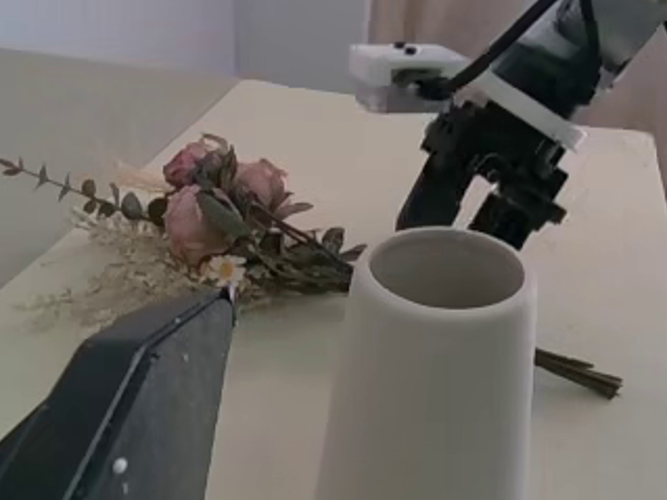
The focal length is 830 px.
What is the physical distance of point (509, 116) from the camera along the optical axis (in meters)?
0.41

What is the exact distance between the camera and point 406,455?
0.25 m

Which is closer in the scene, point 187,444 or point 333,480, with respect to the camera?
point 187,444

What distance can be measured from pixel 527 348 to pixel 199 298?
6.74 inches

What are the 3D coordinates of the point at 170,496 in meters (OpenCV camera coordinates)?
(-0.015, 0.023, 0.079)

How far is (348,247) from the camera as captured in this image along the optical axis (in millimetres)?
537

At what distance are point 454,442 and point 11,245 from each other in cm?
37.7

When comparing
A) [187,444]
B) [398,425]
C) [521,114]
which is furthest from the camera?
[521,114]

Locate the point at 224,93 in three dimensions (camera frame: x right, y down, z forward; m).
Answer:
(-0.101, -0.149, 0.801)

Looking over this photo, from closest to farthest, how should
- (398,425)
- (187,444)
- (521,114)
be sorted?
(187,444), (398,425), (521,114)

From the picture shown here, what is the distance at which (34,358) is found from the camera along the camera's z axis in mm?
439

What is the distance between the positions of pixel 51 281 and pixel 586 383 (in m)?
0.31

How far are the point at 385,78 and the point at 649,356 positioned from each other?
0.21 metres

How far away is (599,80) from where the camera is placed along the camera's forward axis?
1.360 ft

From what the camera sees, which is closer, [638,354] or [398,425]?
[398,425]

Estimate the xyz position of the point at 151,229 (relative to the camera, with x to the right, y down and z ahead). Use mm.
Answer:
(-102, -12, 480)

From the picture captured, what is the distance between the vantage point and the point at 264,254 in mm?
457

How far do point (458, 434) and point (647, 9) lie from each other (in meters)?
0.26

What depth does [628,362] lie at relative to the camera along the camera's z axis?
1.427 feet

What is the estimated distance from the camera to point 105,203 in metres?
0.50

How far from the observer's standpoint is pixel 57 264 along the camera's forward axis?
0.52 m

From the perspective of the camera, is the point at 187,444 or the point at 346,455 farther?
the point at 346,455

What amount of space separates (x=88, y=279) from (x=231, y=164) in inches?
4.35
